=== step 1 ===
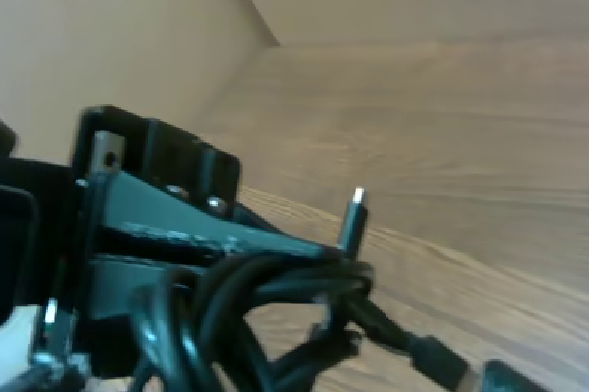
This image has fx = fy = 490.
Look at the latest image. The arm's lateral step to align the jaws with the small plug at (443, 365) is 0.060 metres right.
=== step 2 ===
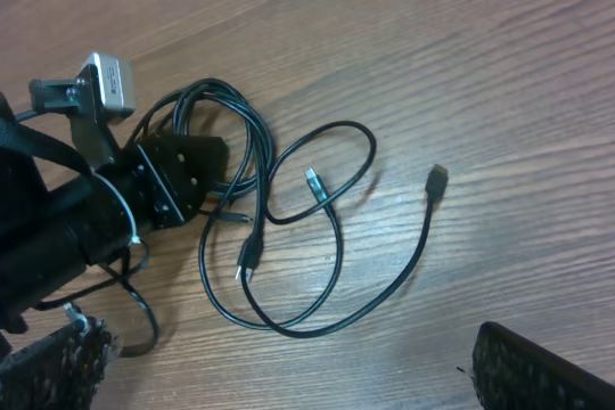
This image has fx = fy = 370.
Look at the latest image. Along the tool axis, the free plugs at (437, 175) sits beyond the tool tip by 0.210 metres.
